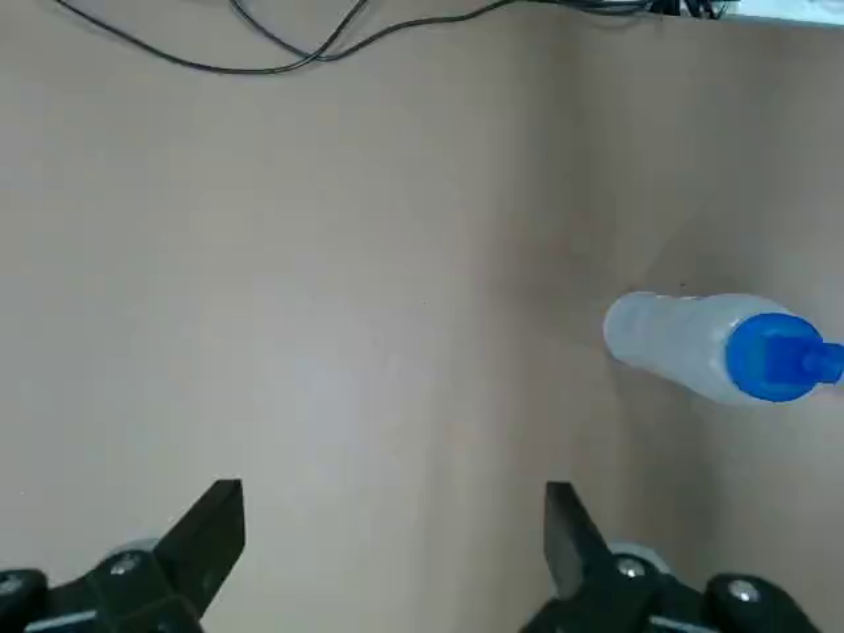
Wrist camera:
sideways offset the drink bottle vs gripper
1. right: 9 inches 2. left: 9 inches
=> 1
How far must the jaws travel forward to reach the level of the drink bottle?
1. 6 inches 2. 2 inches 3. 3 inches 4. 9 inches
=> 4
